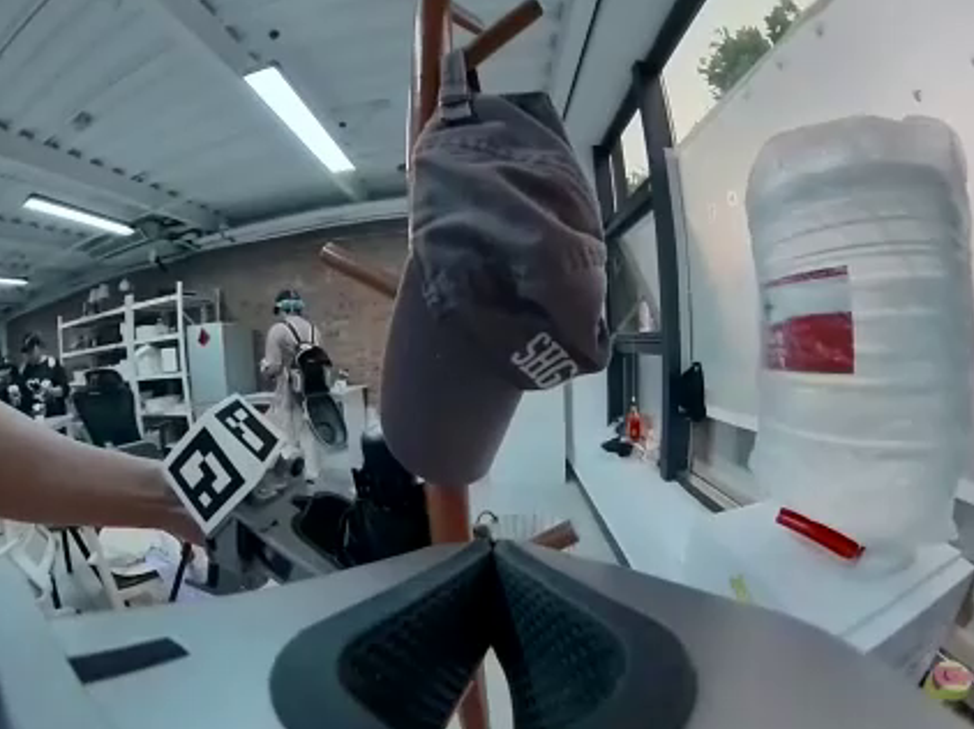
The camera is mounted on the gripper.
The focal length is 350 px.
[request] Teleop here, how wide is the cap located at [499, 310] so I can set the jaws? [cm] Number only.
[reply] 10.0
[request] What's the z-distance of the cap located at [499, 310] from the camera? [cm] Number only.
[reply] 17.4
